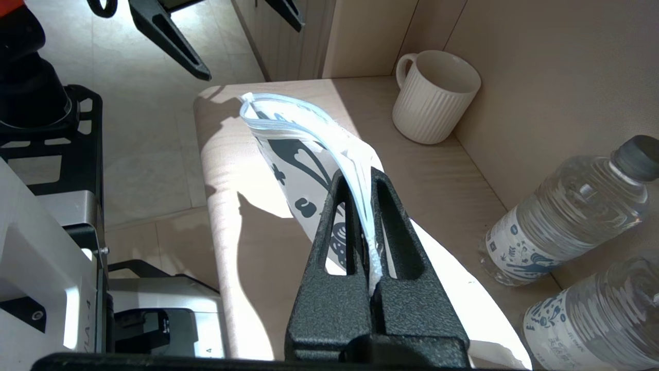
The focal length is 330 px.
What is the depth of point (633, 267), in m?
0.239
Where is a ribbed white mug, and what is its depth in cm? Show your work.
Location: (438, 107)
Edge pixels: (401, 132), (452, 54)
Size in pixels = √((452 - 401)² + (132 - 54)²) = 93 px
Physical size ≈ 12.2 cm
Depth = focal length · physical size / size in pixels = 330 · 12.2 / 93 = 43.3 cm
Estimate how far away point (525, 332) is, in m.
0.306
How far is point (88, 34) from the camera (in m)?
1.707
